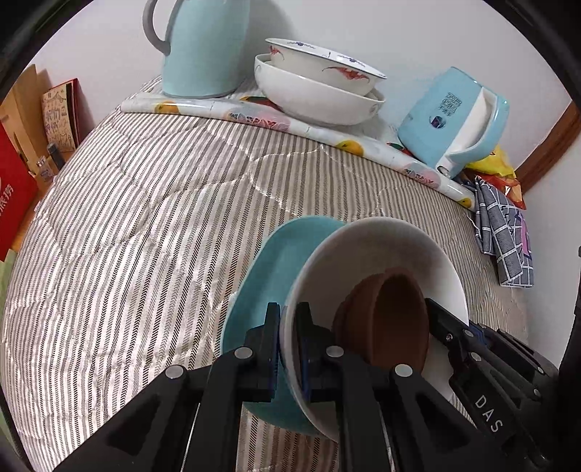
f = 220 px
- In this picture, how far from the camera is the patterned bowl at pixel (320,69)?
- 18.7 cm
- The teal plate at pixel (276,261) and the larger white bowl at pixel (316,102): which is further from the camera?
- the larger white bowl
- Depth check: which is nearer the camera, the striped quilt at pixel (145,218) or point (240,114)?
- the striped quilt at pixel (145,218)
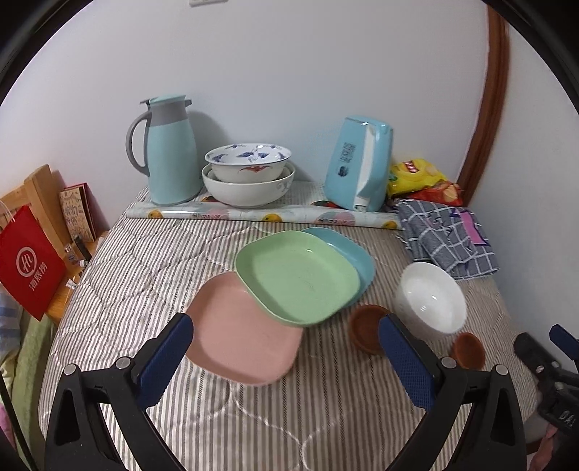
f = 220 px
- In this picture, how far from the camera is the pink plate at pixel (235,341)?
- 25.2 cm
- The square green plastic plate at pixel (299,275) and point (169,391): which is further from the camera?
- the square green plastic plate at pixel (299,275)
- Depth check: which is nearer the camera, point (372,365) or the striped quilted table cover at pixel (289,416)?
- the striped quilted table cover at pixel (289,416)
